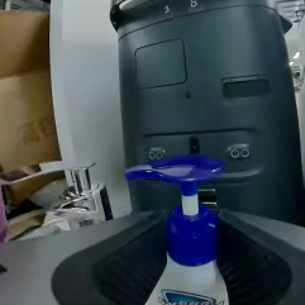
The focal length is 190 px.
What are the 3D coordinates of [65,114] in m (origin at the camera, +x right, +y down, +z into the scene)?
(-0.303, -0.122, 0.640)

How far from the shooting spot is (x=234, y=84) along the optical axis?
15.89 inches

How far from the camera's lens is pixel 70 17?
0.572 metres

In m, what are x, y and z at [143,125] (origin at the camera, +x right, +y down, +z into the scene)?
(-0.027, -0.077, 0.561)

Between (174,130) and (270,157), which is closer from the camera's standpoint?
(270,157)

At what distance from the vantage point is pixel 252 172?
0.441m

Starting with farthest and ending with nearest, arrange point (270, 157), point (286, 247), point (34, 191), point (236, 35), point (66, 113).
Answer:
point (34, 191) → point (66, 113) → point (270, 157) → point (236, 35) → point (286, 247)

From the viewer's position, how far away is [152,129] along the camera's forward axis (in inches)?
21.49

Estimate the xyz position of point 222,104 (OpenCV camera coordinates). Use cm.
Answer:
(16.7, -11.4, 42.9)

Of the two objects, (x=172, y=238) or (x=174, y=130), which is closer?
(x=172, y=238)

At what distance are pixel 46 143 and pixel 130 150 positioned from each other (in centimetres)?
41.5

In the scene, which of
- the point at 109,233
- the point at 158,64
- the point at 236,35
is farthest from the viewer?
the point at 158,64

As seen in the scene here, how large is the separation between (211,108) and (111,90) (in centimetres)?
48.4

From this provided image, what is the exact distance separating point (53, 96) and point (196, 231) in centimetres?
71.8

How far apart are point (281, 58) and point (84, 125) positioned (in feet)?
2.172

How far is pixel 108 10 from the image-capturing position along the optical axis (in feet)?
2.307

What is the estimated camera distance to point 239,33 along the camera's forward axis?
1.202ft

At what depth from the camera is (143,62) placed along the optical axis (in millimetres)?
506

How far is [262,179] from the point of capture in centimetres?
43.6

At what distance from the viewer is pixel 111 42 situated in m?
0.748

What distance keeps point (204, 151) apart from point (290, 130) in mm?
231

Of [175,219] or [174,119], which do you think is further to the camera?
[174,119]

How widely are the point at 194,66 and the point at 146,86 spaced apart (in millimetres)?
152
